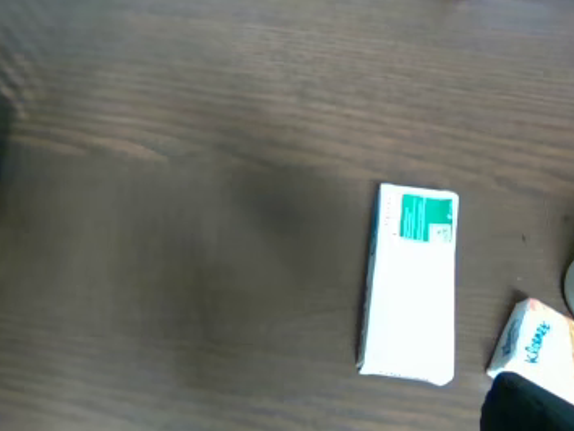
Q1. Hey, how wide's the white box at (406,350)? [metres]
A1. about 0.05 m

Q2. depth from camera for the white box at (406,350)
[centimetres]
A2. about 30 cm

